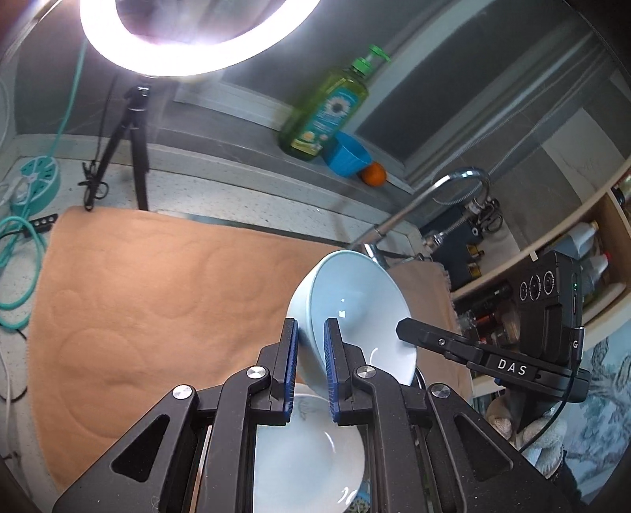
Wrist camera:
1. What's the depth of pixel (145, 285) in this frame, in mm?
219
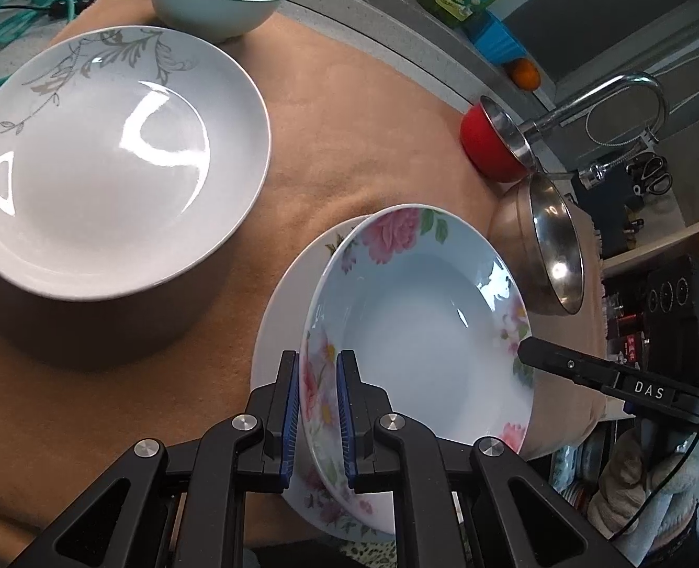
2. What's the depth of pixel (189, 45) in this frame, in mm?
138
